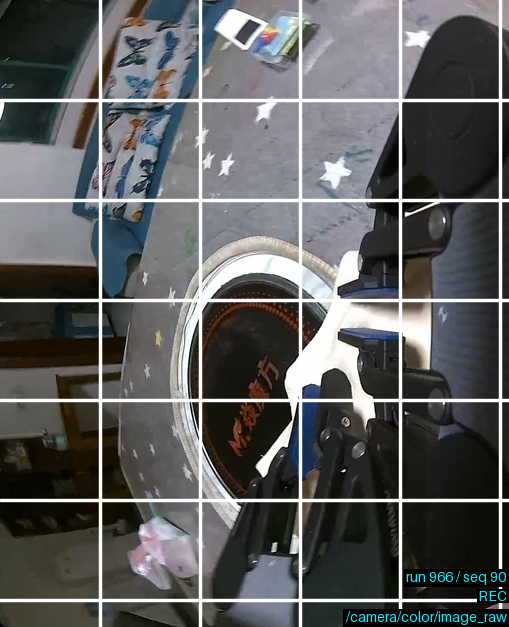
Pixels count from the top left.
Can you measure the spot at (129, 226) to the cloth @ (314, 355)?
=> roughly 64.0 in
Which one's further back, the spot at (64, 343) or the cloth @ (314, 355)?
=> the spot at (64, 343)
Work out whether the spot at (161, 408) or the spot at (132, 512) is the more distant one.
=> the spot at (132, 512)
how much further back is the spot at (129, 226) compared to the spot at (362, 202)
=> roughly 54.3 in
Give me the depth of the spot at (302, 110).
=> roughly 8.1 in
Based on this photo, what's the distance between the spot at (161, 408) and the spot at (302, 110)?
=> roughly 16.2 in
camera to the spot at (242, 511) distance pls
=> roughly 5.9 in
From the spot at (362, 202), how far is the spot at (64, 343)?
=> roughly 108.0 in
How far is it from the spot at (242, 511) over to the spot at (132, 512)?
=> roughly 180.1 in
